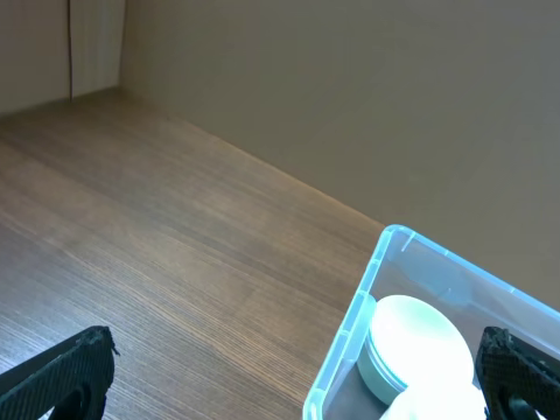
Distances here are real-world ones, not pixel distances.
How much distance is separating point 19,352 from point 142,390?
0.365 feet

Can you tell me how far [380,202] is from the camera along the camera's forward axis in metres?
0.652

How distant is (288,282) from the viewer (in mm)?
494

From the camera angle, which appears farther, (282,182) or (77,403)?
(282,182)

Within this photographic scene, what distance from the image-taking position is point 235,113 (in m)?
0.691

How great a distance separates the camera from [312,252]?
0.555m

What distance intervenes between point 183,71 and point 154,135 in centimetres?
13.3

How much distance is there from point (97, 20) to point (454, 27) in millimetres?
576

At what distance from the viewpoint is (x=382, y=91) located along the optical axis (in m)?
0.567

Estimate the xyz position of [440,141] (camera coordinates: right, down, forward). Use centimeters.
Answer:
(24.4, -10.4, 56.3)

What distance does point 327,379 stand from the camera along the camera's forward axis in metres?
0.249

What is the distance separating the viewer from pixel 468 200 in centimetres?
58.5

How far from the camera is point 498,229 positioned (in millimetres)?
587

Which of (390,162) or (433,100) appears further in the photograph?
(390,162)

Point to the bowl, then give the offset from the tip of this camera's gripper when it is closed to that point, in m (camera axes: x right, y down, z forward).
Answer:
(420, 343), offset (0.144, 0.106, 0.293)

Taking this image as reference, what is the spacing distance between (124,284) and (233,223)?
178mm

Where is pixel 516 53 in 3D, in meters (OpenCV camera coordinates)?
(0.307, -0.204, 0.473)

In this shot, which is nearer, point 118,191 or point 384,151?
point 118,191
